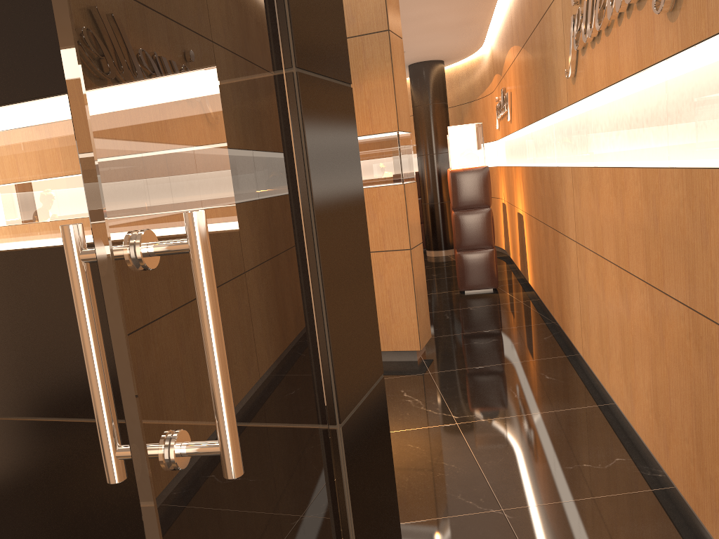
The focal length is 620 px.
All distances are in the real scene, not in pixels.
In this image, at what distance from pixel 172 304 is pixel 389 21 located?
4.37 meters

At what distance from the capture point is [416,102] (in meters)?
10.6

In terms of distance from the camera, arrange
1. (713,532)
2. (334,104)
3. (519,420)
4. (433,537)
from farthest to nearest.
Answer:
(519,420)
(433,537)
(713,532)
(334,104)

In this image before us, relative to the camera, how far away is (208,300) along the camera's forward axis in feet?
2.30

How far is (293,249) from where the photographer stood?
54.5 inches

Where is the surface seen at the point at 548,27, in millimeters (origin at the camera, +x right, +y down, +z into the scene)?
(1400, -1797, 4625)

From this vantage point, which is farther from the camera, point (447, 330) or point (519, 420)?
point (447, 330)

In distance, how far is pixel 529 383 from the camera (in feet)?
14.2

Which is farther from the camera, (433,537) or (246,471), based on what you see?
(433,537)

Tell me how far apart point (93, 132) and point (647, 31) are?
2.48m

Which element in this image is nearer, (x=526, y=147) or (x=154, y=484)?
(x=154, y=484)

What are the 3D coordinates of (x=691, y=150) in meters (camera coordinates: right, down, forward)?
(1.16, -0.41, 2.17)

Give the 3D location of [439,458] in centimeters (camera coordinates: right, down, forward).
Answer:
(43, 102, 336)

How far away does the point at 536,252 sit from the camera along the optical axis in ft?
21.0

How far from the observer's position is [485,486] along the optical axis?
9.91 feet

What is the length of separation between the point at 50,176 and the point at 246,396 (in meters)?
1.09

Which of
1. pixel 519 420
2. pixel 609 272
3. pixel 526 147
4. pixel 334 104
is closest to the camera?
pixel 334 104

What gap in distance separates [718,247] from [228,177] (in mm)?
1697

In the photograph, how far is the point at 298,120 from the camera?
1.46 m

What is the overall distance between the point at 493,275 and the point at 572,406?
369cm

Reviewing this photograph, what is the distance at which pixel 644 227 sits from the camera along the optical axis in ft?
9.02

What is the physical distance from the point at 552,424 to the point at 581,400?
0.42 meters

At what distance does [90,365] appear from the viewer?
0.73 metres
